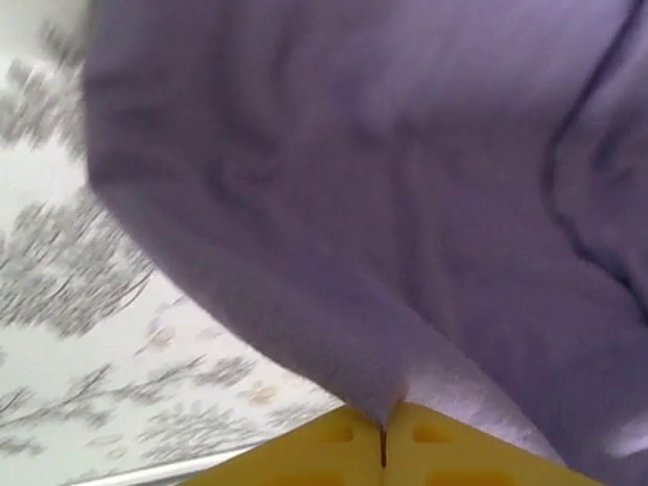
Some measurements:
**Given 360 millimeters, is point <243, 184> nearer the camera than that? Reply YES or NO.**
YES.

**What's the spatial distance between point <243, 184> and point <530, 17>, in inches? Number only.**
4.2

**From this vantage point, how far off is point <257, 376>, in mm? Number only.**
256

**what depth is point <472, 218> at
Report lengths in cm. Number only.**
21.2

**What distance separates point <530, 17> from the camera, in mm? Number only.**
186

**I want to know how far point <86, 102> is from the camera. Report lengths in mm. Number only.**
153

